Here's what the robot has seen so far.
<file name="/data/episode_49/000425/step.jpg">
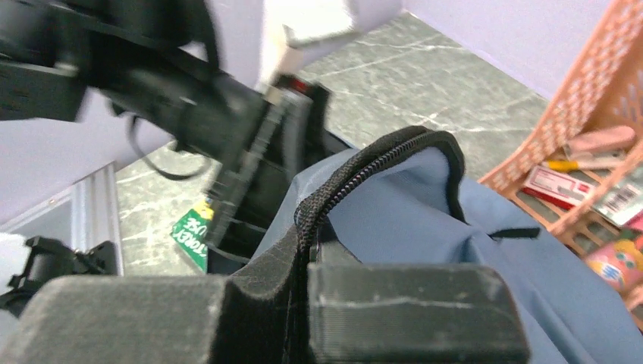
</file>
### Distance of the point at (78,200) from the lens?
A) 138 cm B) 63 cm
B

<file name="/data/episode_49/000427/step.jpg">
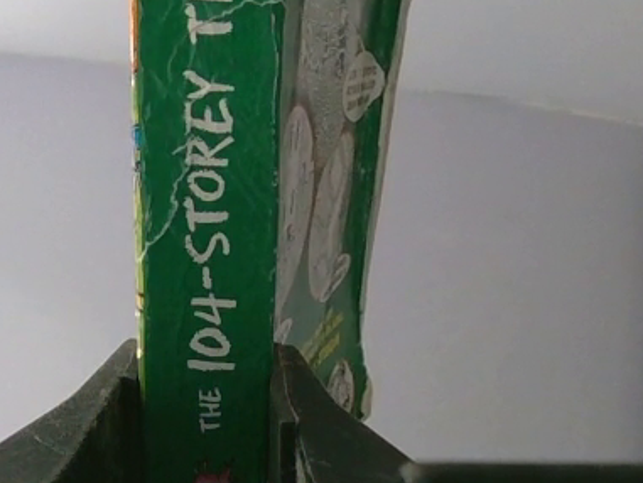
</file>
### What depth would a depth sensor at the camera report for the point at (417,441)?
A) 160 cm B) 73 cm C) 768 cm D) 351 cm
B

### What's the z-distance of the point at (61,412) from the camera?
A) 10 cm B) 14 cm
A

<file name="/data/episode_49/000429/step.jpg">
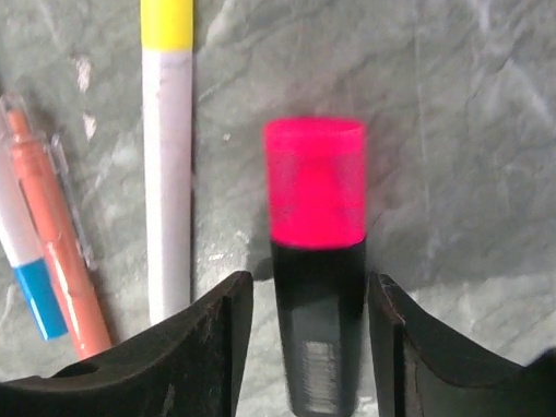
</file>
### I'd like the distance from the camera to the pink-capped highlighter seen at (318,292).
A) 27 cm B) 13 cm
B

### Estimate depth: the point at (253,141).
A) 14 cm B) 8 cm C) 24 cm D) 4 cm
A

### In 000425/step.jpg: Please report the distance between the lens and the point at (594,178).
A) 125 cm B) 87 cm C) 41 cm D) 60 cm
C

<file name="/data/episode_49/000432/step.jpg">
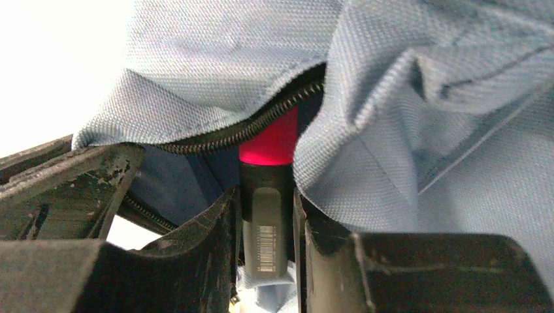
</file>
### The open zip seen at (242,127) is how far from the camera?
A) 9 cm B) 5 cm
A

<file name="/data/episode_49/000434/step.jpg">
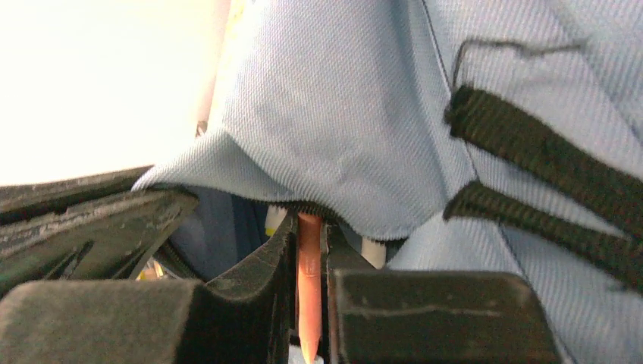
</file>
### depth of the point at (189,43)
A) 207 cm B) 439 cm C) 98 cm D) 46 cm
D

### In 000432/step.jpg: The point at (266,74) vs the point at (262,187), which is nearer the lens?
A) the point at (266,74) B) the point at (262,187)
A

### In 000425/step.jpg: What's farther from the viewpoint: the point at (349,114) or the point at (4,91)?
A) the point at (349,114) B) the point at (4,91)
A

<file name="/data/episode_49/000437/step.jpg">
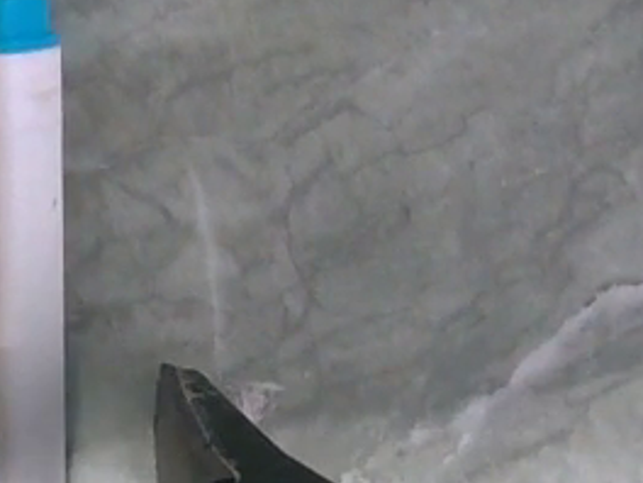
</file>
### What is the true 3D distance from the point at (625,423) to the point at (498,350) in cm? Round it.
2 cm

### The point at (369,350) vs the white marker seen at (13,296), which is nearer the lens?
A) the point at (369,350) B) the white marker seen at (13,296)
B

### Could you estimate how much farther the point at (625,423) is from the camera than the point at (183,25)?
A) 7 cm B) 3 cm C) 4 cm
B

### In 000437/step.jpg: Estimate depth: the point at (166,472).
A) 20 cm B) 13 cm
B

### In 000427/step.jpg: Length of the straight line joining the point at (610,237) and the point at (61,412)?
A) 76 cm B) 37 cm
A

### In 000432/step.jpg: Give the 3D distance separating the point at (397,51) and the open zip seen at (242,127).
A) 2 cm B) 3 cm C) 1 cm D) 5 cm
D

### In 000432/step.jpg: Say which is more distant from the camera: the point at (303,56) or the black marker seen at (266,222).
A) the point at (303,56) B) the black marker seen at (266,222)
B

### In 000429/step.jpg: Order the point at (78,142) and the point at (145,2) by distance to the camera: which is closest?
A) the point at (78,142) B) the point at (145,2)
B

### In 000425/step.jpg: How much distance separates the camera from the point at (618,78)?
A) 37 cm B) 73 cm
A

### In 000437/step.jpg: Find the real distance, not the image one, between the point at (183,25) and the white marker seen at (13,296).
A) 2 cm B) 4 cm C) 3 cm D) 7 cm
B

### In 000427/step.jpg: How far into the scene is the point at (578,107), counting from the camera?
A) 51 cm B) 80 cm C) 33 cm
B

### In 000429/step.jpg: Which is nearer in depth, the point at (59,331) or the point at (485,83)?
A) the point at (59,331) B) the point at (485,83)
B

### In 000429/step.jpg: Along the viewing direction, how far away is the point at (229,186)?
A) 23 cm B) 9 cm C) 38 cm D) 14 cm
D

